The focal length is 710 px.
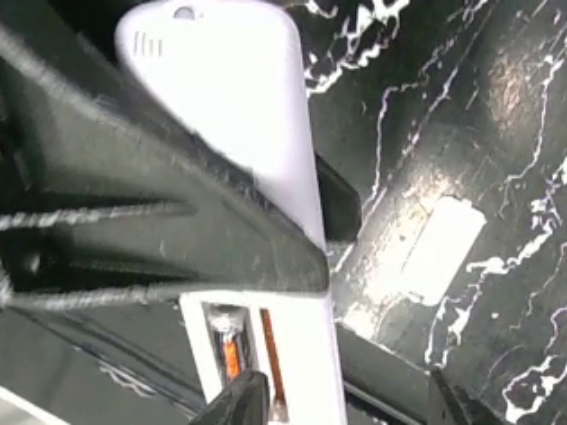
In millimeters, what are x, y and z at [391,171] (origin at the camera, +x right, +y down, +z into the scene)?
(60, -22, 388)

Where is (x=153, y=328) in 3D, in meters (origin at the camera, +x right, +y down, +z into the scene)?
(-0.080, 0.073, 0.447)

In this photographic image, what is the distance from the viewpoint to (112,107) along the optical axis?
157 mm

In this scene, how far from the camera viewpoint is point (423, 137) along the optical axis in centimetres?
38.0

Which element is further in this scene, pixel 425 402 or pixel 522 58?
pixel 425 402

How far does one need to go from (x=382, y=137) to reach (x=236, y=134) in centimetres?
22.9

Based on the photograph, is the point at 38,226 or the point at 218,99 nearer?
the point at 218,99

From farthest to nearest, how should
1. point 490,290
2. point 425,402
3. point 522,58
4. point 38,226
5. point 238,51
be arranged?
point 425,402
point 490,290
point 522,58
point 38,226
point 238,51

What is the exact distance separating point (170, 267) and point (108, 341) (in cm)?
29.6

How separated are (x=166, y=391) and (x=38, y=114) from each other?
31.7 cm

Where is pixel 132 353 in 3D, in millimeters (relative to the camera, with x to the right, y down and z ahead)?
(-96, 91, 455)

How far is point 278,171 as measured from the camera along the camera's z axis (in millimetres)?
171

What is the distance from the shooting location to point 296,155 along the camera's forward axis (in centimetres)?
17.2

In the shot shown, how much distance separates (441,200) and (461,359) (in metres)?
0.10

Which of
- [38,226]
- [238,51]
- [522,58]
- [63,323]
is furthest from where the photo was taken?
[63,323]

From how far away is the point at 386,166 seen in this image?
1.275 feet

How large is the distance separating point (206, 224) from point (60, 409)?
0.36 m

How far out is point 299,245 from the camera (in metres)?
0.17

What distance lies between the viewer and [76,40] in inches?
6.41

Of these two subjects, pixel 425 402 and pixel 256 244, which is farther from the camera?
pixel 425 402

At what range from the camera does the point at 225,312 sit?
19.5 cm

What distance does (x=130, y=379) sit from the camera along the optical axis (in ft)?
1.50

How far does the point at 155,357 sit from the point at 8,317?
0.10 metres
